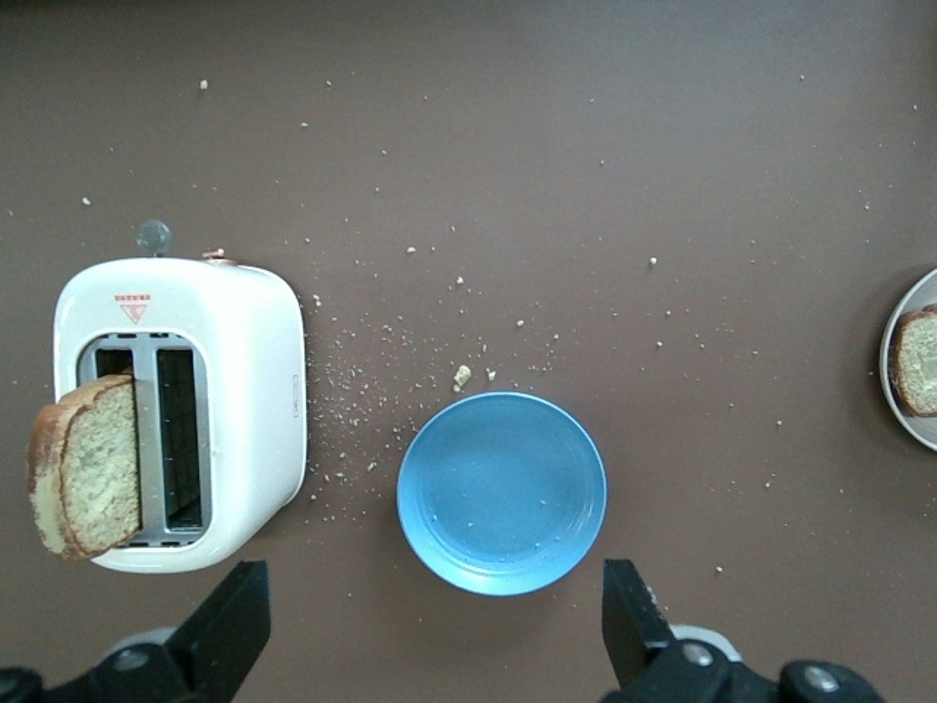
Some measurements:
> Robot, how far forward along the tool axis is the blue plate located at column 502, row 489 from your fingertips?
roughly 38.0 cm
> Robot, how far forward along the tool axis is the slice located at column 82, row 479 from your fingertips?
roughly 17.7 cm
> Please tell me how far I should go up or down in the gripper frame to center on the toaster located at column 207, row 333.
6.0 cm up
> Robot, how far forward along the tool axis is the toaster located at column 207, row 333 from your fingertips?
roughly 22.0 cm
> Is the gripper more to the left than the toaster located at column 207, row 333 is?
no
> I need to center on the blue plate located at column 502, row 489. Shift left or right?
right
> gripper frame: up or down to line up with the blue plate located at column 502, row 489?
down
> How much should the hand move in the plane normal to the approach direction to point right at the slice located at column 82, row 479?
22.8 cm to the left / 2.8 cm down
